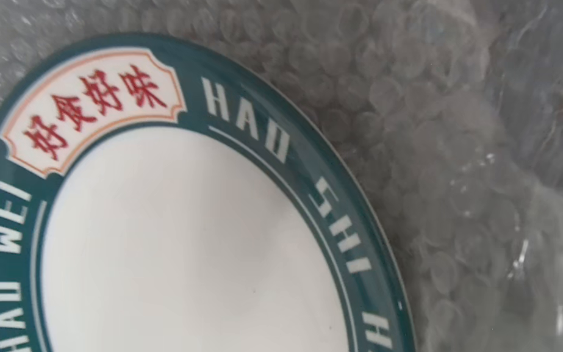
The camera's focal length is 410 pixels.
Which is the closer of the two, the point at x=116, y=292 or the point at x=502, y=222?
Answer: the point at x=502, y=222
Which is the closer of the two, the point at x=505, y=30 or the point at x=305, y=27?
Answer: the point at x=505, y=30
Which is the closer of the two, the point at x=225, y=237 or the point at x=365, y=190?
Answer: the point at x=365, y=190
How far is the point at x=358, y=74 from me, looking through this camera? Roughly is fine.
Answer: about 128 mm
